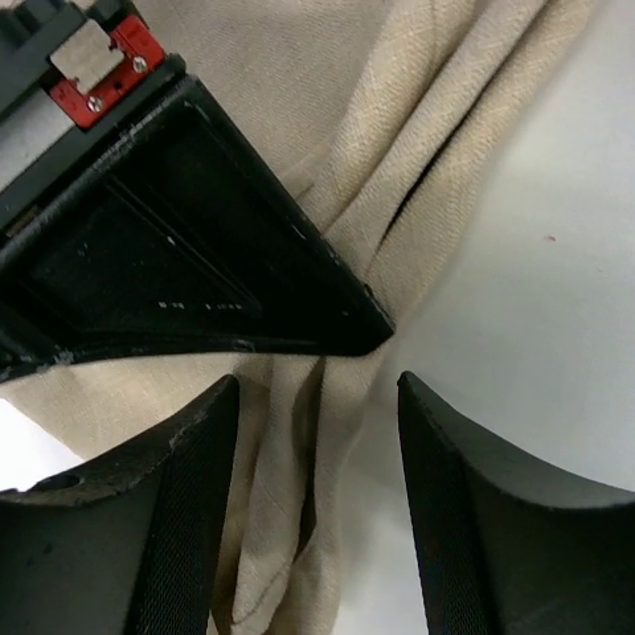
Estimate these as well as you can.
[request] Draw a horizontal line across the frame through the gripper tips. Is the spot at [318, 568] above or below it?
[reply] Below
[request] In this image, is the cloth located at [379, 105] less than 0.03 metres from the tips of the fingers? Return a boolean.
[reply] False
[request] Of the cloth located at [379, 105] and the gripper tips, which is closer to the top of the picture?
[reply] The cloth located at [379, 105]
